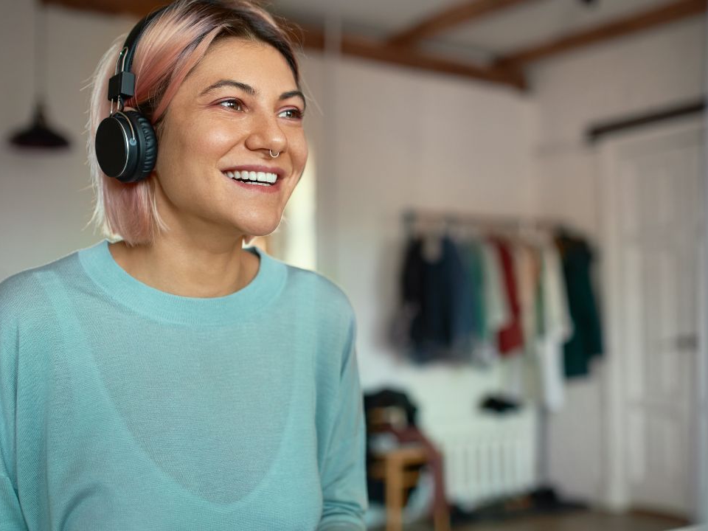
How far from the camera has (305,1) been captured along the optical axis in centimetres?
166

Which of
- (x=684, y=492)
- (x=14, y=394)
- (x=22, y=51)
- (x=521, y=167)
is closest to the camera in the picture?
(x=14, y=394)

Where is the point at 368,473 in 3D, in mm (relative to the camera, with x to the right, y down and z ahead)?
(52, 746, 2764)

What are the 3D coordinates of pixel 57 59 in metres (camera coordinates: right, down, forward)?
(-0.32, -0.22, 0.84)

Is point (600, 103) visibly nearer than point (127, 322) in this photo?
No

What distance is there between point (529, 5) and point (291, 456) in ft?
9.13

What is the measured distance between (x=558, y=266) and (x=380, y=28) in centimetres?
132

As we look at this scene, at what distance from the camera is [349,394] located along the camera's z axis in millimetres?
805

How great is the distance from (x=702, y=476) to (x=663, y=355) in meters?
2.31

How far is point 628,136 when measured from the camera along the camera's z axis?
3378 mm

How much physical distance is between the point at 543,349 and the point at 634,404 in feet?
1.53

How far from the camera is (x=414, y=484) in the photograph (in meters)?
2.89

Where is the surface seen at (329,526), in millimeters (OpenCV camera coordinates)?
(-24, 255, 753)

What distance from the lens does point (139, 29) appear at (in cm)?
67

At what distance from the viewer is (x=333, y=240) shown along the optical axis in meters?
3.20

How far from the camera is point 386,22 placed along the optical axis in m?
2.87

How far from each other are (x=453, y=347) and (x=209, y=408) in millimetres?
2502

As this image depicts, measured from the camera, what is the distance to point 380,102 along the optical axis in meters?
3.29

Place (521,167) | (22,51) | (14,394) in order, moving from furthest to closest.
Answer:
(521,167) → (22,51) → (14,394)

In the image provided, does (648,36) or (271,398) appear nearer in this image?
(271,398)

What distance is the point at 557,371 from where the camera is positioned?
11.3ft

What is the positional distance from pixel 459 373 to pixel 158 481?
9.38ft

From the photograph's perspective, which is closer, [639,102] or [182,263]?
[182,263]
